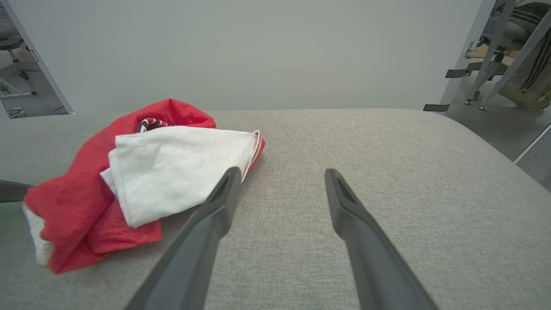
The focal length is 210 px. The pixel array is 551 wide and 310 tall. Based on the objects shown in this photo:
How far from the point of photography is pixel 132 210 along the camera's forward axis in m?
0.148

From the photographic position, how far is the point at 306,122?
35.5 cm

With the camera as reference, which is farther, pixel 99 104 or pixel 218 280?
pixel 99 104

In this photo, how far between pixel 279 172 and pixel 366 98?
1.455ft

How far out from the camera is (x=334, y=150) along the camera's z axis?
281 millimetres

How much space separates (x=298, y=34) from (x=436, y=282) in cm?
51.9

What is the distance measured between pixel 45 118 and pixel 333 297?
59.6cm

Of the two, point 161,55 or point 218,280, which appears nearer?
point 218,280

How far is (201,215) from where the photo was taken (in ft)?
0.254

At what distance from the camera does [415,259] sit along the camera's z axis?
0.538 feet

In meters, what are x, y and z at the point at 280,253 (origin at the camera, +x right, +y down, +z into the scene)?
(0.004, 0.079, 0.170)

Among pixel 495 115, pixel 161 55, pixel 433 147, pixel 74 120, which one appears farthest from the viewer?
pixel 495 115

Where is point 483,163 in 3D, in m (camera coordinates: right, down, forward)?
(0.271, 0.010, 0.266)

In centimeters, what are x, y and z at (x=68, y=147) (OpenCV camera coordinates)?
(-30.6, -1.3, 30.0)

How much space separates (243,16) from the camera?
48.6 cm

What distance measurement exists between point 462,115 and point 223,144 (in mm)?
1480

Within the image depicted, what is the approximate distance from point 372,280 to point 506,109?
181.4cm

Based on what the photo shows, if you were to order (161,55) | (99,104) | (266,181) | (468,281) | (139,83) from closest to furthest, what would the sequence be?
1. (468,281)
2. (266,181)
3. (161,55)
4. (139,83)
5. (99,104)

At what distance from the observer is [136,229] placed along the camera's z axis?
15.7cm

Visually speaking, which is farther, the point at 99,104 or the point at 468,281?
the point at 99,104

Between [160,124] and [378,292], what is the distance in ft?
0.725

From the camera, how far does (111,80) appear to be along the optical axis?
62.7 cm

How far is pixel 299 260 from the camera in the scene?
6.49 inches
